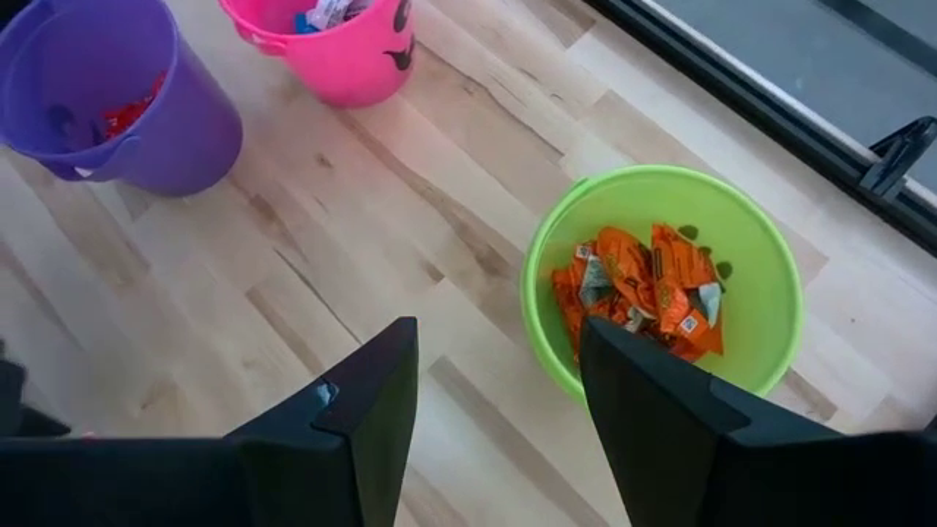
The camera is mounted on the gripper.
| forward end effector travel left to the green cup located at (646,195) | 7.8 in |
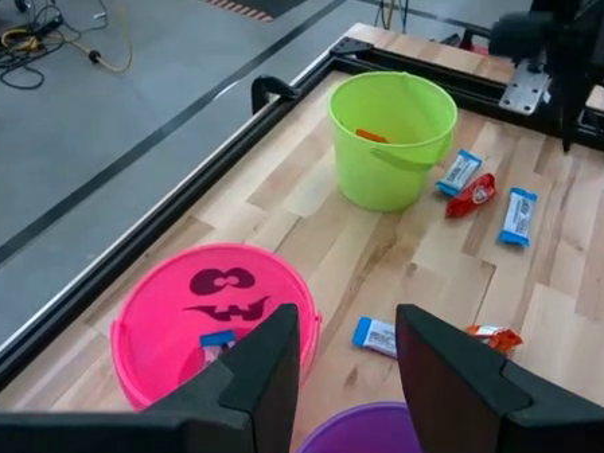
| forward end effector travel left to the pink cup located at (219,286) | 10.3 in |
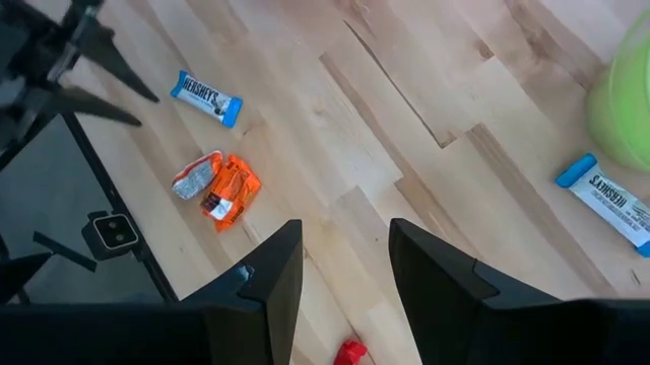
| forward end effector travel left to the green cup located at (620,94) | 4.6 in |
